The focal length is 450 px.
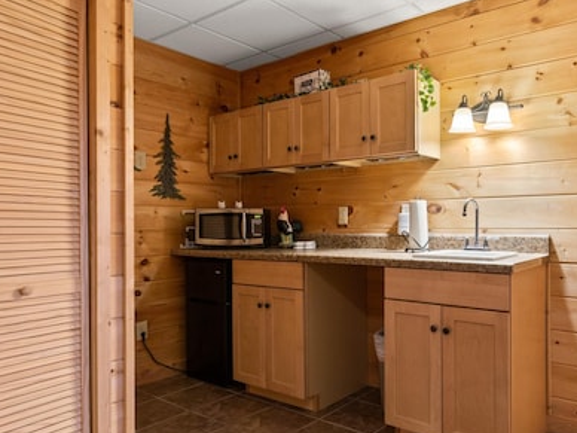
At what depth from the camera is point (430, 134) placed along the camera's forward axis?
2.58 metres

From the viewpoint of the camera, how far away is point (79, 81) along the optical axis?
1.99m

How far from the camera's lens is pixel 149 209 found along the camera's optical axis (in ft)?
11.3

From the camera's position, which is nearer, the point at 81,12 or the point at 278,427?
the point at 81,12

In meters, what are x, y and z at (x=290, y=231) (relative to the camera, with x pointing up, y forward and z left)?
(-0.11, 3.30, -0.03)

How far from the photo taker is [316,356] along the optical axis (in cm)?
263

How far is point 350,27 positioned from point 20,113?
78.6 inches

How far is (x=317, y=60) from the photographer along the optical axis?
132 inches

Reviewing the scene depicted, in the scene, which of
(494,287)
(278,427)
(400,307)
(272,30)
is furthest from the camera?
(272,30)

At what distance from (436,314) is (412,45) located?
176 cm

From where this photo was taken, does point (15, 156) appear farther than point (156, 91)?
No

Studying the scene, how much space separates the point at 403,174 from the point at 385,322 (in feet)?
3.57

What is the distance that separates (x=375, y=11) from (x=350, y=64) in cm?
47

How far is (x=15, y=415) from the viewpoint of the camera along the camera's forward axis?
5.90 ft

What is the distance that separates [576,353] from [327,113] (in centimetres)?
202

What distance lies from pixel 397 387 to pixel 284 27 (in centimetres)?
235

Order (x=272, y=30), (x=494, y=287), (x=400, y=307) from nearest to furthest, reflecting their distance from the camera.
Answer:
(x=494, y=287) < (x=400, y=307) < (x=272, y=30)

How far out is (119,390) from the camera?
2.03 meters

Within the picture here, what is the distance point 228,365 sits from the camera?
3.07 meters

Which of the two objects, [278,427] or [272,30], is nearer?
[278,427]

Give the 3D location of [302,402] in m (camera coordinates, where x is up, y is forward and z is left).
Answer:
(-1.11, 2.68, -0.10)

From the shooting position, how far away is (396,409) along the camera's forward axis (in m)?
2.10

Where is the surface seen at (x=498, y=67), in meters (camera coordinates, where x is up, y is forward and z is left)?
(0.84, 2.39, -1.19)
